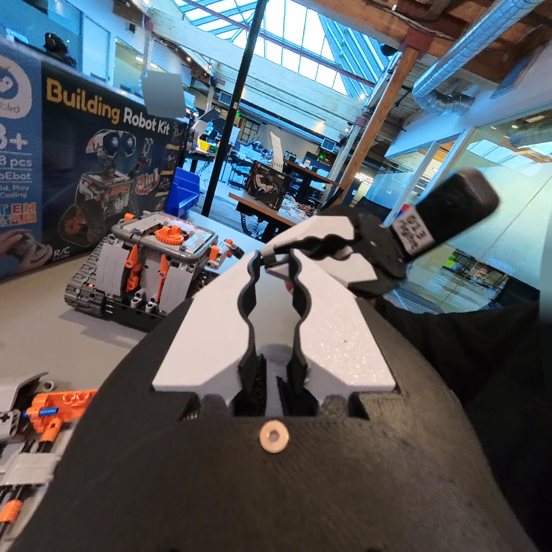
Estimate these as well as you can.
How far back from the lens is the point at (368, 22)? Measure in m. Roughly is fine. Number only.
3.1
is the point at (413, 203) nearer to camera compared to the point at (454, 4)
Nope.
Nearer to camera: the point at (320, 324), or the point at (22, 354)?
point at (320, 324)
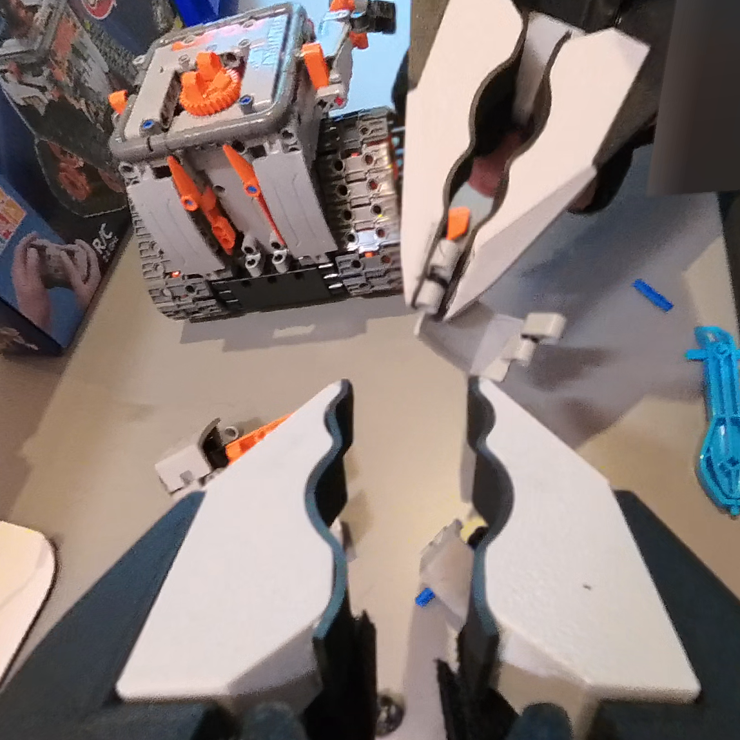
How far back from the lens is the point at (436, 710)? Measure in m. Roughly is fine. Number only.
0.2
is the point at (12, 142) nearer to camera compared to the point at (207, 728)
Nope.
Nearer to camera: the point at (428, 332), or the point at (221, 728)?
point at (221, 728)
